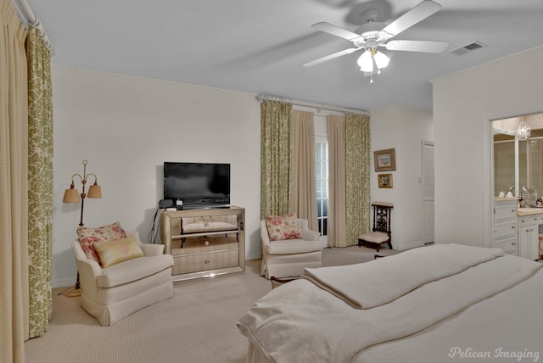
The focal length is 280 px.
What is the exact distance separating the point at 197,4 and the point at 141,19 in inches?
23.4

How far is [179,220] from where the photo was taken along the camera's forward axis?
12.4 ft

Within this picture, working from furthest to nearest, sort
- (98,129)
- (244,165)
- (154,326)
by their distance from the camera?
(244,165)
(98,129)
(154,326)

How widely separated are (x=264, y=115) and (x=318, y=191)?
1.76 m

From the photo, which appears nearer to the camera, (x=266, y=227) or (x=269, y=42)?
(x=269, y=42)

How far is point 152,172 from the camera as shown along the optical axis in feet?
12.9

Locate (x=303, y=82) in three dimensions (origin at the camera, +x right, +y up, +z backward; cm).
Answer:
(46, 144, -404)

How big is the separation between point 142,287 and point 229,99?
117 inches

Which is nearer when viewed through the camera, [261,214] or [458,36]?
[458,36]

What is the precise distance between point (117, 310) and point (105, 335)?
0.80ft

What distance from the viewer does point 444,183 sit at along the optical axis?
12.9 ft

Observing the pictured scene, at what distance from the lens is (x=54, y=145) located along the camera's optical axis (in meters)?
3.43

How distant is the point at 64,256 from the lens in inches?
136

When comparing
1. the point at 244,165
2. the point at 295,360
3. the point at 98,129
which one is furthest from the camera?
the point at 244,165

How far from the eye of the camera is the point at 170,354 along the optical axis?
2.09 meters

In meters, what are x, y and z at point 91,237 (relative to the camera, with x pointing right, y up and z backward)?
(-1.92, -0.60, -2.96)

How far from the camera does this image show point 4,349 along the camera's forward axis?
5.16 feet

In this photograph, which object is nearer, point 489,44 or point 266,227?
point 489,44

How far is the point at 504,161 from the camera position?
15.5ft

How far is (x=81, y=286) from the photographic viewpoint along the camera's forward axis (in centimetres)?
283

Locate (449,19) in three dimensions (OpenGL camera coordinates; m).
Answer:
(1.58, 1.44, -2.47)

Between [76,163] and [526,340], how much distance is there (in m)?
4.30

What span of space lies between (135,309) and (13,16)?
8.67 feet
